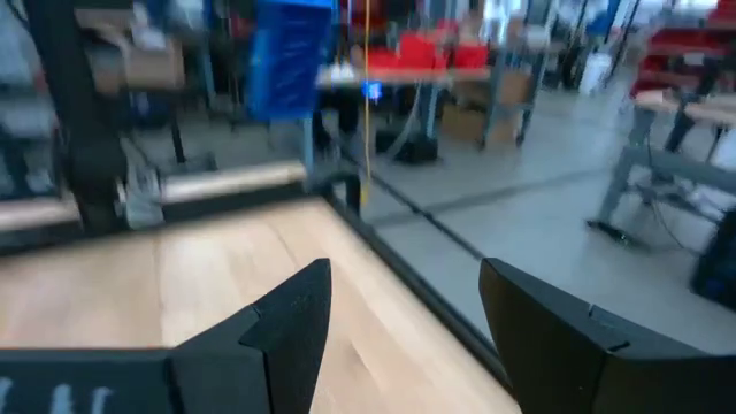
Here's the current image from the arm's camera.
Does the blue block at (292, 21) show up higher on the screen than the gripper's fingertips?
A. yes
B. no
A.
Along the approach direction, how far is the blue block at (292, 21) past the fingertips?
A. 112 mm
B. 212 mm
A.
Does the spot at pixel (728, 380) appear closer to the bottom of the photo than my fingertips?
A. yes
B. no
A.
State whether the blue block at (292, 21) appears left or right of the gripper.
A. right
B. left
B.
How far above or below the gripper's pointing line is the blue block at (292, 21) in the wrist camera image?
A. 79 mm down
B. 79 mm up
B.
